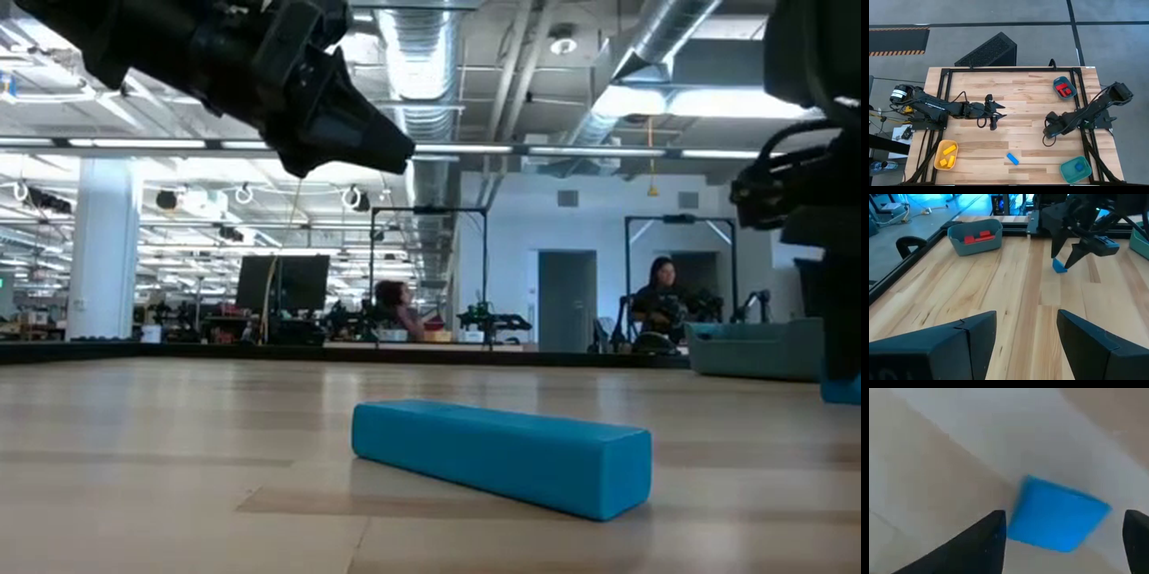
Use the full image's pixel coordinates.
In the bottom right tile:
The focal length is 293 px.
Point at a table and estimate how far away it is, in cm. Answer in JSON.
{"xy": [884, 429], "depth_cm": 12.1}
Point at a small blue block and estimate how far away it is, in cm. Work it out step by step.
Location: (1059, 516)
Endpoints: (1015, 505), (1094, 530)
Apparent size = √((1094 - 1015)² + (530 - 505)²) = 83 px
Physical size ≈ 3.8 cm
Depth = focal length · physical size / apparent size = 293 · 3.8 / 83 = 13.4 cm
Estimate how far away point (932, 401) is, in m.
0.12
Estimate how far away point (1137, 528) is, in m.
0.09
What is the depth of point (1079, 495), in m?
0.13
